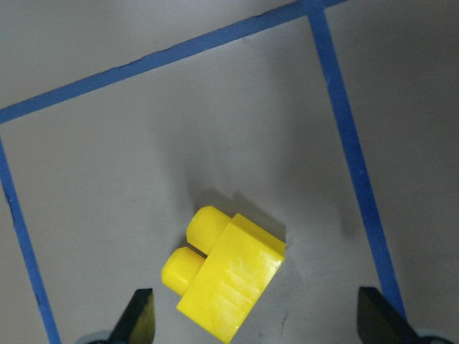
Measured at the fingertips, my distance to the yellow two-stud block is 2.9 cm.
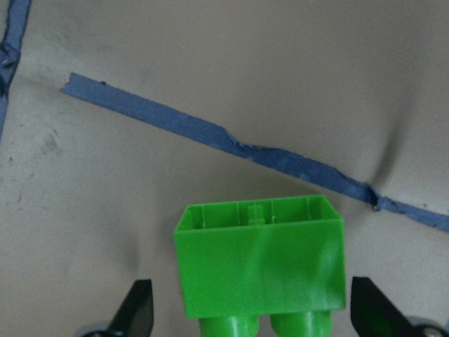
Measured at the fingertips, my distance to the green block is 4.7 cm.
